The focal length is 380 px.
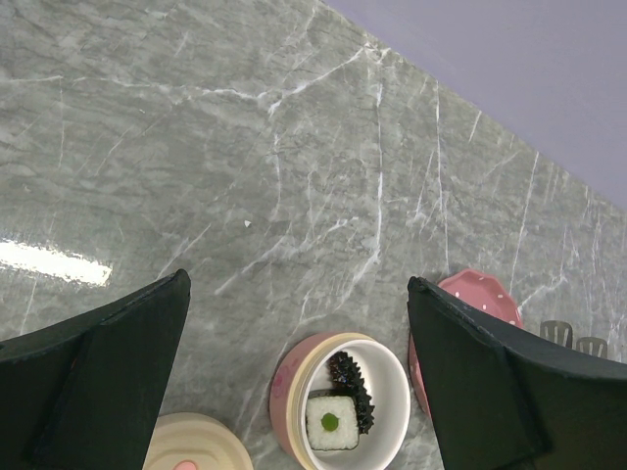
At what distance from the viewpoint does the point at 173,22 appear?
1.079ft

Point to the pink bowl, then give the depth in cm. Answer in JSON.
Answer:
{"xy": [295, 376], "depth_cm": 29.3}

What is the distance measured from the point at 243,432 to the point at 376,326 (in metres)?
0.163

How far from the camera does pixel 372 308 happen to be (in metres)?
0.396

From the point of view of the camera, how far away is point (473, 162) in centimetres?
52.4

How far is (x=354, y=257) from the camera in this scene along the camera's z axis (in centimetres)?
39.3

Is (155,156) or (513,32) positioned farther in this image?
(513,32)

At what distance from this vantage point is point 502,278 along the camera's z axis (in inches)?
20.46

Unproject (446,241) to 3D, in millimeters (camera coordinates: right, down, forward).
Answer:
(165, 5, 471)

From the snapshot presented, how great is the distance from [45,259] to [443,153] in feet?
1.441

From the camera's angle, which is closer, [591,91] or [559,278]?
[591,91]

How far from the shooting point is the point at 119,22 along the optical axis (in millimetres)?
305

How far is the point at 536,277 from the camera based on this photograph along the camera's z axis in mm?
565

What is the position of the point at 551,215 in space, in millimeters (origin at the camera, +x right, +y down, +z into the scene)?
(386, -35, 613)

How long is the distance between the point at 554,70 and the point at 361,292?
14.75 inches

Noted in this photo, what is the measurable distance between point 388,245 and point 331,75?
194 mm

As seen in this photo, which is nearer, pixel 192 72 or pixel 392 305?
pixel 192 72

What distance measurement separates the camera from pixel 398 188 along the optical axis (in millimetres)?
440
